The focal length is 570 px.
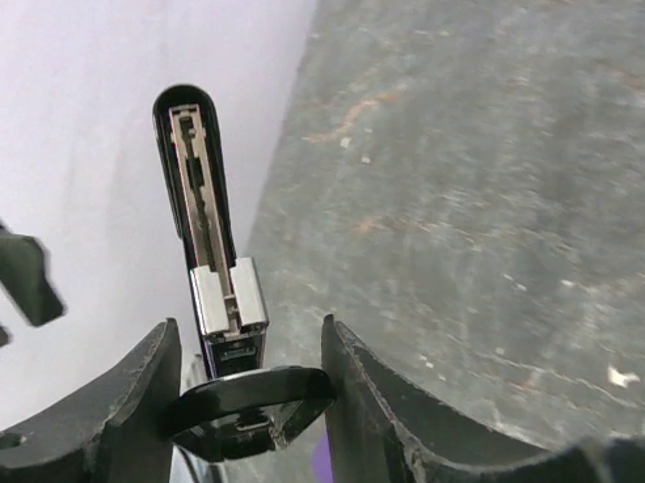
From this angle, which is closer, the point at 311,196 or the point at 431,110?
the point at 431,110

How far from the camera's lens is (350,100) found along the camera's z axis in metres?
0.500

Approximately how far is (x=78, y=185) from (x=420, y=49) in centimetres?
45.9

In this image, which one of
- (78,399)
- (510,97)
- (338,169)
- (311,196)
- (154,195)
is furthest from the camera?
(154,195)

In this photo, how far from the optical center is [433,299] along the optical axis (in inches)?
13.41

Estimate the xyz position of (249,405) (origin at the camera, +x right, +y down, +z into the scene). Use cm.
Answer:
(-1.5, 3.3, 11.3)

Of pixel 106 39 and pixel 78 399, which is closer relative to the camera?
pixel 78 399

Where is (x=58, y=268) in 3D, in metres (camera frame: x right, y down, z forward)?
(-0.345, 0.035, 0.704)

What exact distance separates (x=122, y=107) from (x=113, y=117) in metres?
0.016

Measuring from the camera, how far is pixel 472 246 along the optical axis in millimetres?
319

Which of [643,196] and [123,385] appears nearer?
[123,385]

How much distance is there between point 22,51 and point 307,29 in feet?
1.044

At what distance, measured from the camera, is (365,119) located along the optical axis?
1.536ft

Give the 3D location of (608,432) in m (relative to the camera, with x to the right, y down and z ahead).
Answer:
(0.109, 0.074, 0.226)

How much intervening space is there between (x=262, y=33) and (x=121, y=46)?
0.168m

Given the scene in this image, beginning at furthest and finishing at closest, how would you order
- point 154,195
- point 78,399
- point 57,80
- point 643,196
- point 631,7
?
point 154,195
point 57,80
point 631,7
point 643,196
point 78,399

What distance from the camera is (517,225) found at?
11.54 inches

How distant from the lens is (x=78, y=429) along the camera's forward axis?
0.241 ft

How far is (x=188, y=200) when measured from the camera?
0.453ft

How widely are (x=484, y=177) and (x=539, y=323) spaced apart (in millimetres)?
91

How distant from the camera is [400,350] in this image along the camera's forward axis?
36.1 cm

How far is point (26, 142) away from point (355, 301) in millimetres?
460

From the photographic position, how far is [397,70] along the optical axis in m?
0.436
